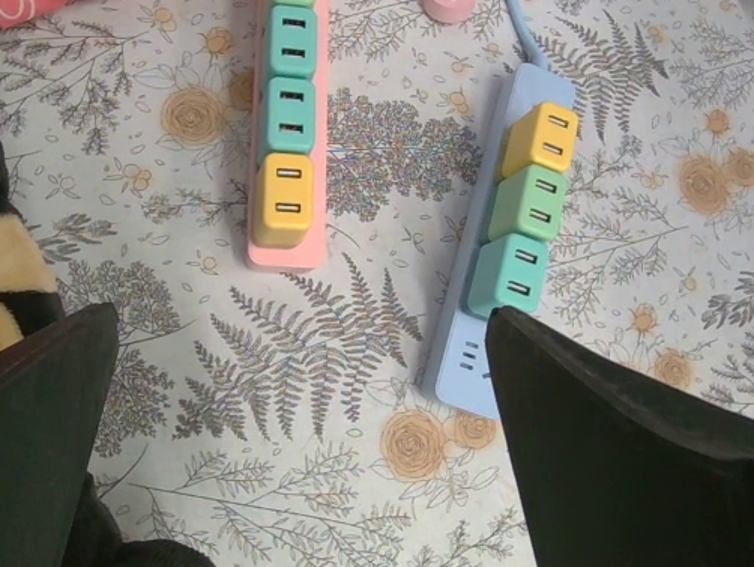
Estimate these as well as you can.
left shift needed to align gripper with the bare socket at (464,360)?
nope
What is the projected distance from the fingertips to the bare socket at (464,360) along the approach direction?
approximately 100mm
